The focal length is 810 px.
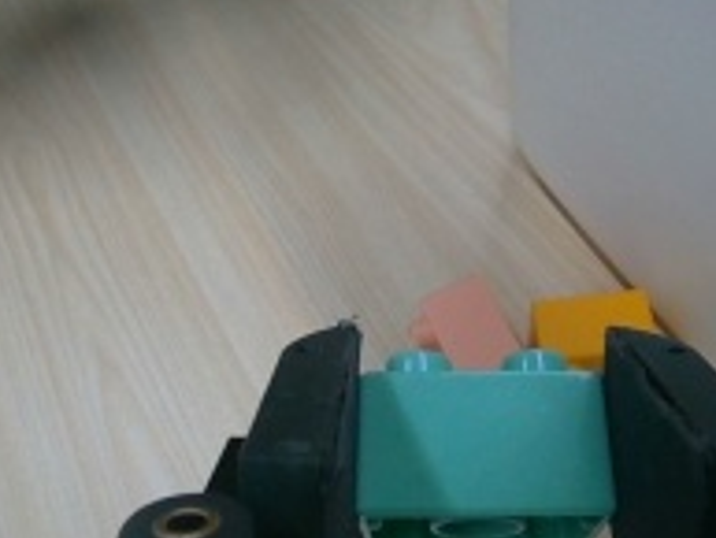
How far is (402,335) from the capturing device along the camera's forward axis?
0.255 metres

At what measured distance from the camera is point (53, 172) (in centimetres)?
31.5

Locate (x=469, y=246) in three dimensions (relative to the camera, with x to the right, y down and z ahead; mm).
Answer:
(38, -7, 270)

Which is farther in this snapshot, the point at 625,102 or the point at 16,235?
the point at 16,235

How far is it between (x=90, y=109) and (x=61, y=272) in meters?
0.077

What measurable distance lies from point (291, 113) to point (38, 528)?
17.1cm

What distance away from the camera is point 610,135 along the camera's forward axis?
0.679 feet

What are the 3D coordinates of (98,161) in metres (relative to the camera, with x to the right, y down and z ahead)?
(-0.097, -0.040, 0.315)

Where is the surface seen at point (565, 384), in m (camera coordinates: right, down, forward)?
(0.026, 0.014, 0.098)

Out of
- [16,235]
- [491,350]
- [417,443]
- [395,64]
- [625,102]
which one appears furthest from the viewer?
[395,64]

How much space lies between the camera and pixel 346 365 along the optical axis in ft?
0.302

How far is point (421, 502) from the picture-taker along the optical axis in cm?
9.2

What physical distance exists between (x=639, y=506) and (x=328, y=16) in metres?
0.290

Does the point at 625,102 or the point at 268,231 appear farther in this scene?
the point at 268,231

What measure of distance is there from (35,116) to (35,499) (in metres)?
0.160

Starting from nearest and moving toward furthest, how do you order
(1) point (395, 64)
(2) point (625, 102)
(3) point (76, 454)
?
(2) point (625, 102) → (3) point (76, 454) → (1) point (395, 64)

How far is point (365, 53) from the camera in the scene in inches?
12.85

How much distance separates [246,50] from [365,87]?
0.180ft

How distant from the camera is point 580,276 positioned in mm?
257

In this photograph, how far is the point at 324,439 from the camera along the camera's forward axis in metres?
0.075

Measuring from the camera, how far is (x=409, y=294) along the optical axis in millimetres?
263

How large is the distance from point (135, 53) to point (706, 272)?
0.815ft

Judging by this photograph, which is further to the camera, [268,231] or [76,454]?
[268,231]
